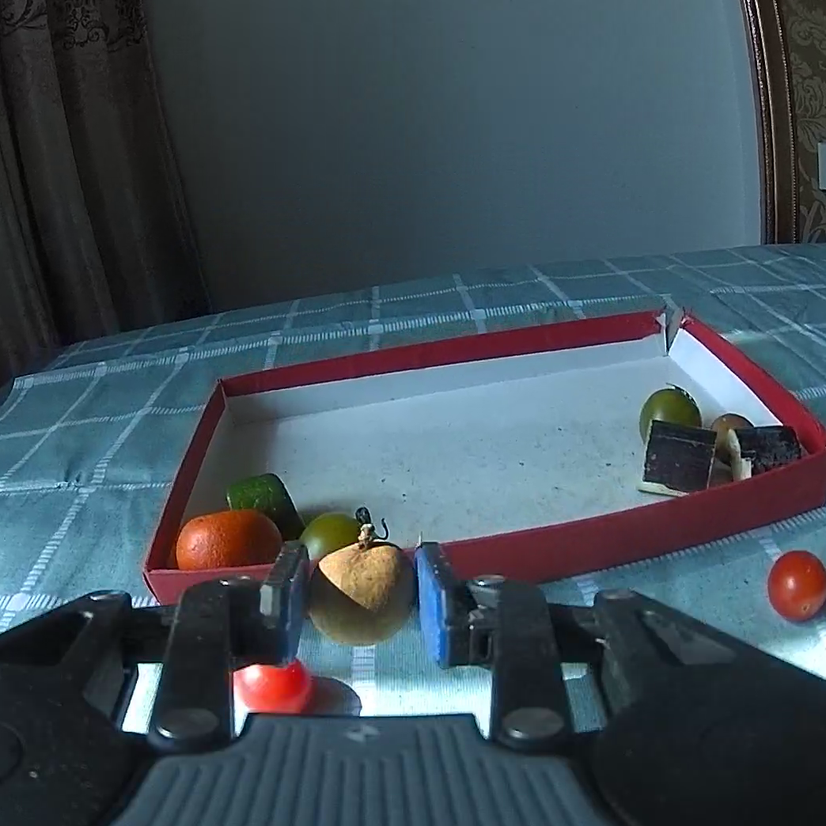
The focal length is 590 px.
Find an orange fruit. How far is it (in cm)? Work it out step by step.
Pixel: (225, 539)
Edges: (176, 544), (279, 533)
Size in pixels = sqrt((279 - 176)^2 + (544 - 533)^2) = 104 px
True size: about 4.3 cm
Distance from the camera = focal length * true size / size in pixels = 590 * 4.3 / 104 = 24.4 cm
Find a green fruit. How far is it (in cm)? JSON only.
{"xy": [673, 403], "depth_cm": 27.5}
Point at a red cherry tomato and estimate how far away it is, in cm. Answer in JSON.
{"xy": [796, 578], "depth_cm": 17.2}
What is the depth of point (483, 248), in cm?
118.7
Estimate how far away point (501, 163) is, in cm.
109.2
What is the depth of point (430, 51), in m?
1.019
